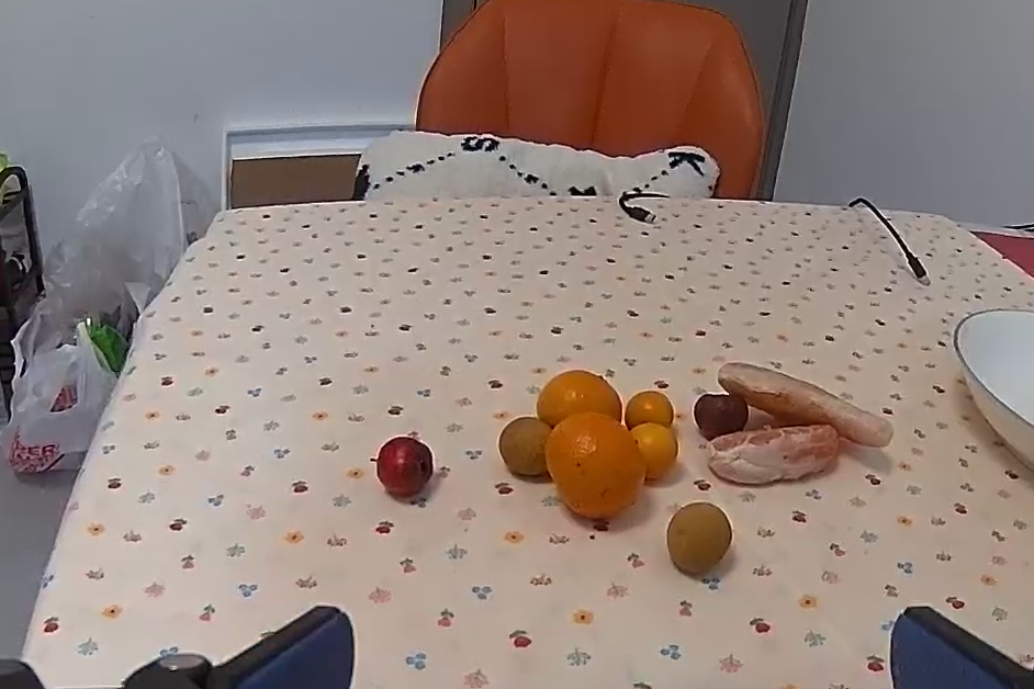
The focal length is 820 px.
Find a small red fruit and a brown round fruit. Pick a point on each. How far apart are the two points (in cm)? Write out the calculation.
Small red fruit: pixel (405, 462), depth: about 32.6 cm
Brown round fruit: pixel (698, 537), depth: about 31.1 cm
Gap across the image: about 12.1 cm
Depth gap = 32.6 - 31.1 = 1.5 cm
Straight-line distance = sqrt(gap across the image^2 + depth gap^2) = sqrt(12.1^2 + 1.5^2) = 12.2 cm
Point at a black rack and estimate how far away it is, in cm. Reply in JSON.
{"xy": [15, 298], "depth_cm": 143.9}
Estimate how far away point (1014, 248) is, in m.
0.772
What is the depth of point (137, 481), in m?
0.315
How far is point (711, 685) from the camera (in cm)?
27.2
